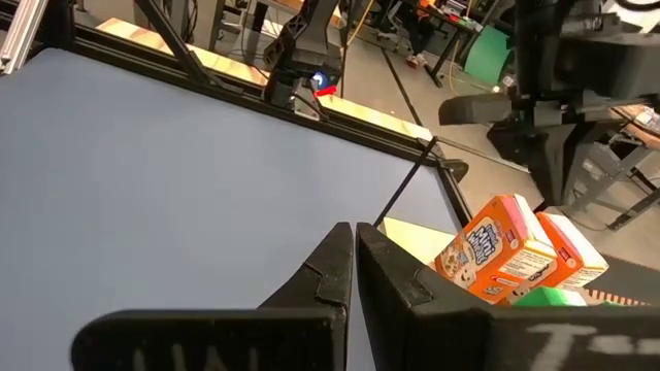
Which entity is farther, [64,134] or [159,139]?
[159,139]

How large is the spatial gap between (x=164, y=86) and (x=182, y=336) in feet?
2.098

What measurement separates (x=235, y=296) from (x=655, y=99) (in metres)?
0.389

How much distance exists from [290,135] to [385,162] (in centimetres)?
19.8

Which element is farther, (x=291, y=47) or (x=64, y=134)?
(x=291, y=47)

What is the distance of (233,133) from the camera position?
1.809 feet

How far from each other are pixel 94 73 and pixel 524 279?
666mm

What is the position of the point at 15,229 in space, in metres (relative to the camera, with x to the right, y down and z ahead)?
(-0.290, 0.042, 0.309)

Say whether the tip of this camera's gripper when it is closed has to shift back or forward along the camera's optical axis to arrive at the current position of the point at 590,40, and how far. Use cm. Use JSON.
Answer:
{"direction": "forward", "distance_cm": 11.2}

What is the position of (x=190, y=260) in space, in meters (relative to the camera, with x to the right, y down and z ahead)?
(-0.145, 0.080, 0.353)

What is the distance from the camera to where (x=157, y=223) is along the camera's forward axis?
371mm

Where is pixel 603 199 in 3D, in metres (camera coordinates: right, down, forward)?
(2.608, 0.143, 3.127)

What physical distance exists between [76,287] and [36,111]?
0.901 ft

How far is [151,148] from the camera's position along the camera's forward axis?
45.3 centimetres

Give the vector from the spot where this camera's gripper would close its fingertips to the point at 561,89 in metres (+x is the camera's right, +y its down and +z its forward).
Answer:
(0.163, -0.089, 0.136)

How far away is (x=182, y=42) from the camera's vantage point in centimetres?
54.7

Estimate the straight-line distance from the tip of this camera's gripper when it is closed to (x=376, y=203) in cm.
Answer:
45.0

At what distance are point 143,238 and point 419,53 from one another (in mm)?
4267

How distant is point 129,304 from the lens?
0.978 feet

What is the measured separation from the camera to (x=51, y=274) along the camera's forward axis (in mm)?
292

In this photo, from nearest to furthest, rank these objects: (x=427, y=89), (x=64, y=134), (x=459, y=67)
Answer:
(x=64, y=134) → (x=427, y=89) → (x=459, y=67)

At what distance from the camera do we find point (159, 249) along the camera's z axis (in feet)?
1.142

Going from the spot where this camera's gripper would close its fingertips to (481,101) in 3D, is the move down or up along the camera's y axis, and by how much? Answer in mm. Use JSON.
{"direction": "up", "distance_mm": 78}

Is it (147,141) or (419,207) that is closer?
(147,141)

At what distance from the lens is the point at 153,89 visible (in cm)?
56.1

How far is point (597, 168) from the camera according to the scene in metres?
3.009

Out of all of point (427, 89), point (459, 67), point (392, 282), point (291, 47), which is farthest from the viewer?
point (459, 67)
